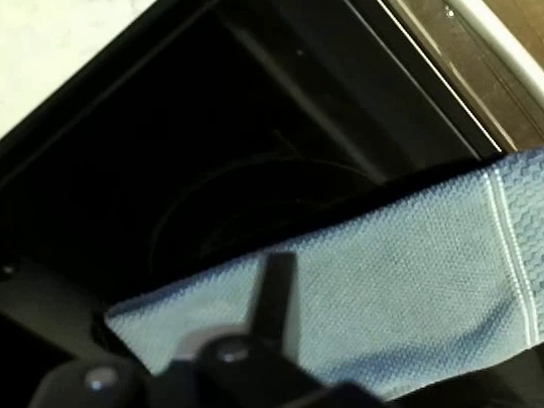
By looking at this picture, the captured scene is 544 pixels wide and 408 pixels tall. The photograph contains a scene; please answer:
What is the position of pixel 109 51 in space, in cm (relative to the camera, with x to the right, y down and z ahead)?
(-10.7, -10.2, 51.5)

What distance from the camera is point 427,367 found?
0.64 m

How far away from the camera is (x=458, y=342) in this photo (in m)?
0.63

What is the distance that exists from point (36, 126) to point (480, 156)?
32.3 centimetres

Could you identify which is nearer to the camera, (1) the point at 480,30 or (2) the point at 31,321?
(1) the point at 480,30

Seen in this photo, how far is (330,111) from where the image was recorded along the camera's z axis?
0.54m

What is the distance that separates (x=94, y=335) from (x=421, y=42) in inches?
14.47

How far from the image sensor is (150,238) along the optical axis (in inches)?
23.57

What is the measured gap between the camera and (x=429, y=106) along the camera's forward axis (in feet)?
1.73

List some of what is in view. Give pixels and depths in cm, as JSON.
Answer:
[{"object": "handle", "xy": [512, 51], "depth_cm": 56.9}, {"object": "towel", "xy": [411, 273], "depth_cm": 58.5}]

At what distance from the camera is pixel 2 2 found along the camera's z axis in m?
0.50

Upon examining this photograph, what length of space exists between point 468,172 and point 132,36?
10.35 inches

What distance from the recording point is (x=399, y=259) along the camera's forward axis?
1.887ft

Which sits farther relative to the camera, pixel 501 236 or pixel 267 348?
pixel 501 236

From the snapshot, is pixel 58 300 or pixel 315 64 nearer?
pixel 315 64

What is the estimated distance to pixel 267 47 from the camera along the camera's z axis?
51.3cm

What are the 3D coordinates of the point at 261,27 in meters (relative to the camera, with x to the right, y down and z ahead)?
(-0.006, -0.119, 0.505)

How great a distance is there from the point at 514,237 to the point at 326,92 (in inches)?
7.59
